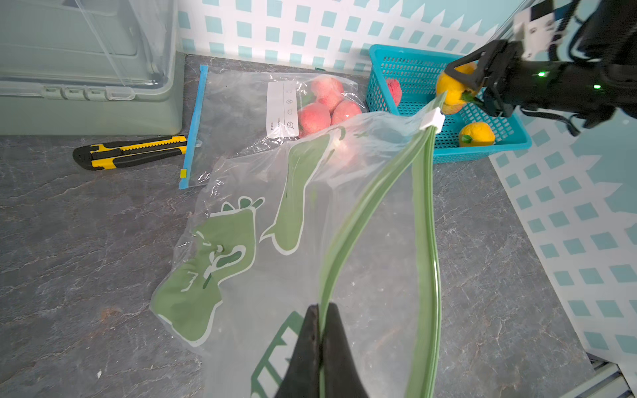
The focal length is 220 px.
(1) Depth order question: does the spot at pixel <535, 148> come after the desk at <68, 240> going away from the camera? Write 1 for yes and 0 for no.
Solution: 1
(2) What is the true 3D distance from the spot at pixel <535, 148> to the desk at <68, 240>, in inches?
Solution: Approx. 37.0 inches
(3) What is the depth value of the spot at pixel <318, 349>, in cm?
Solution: Approx. 7.3 centimetres
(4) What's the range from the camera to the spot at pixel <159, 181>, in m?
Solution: Approx. 0.348 metres
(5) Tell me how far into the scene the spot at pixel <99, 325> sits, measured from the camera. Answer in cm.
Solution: Approx. 26.7 centimetres
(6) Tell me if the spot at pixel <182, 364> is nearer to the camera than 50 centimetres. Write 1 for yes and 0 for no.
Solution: 1
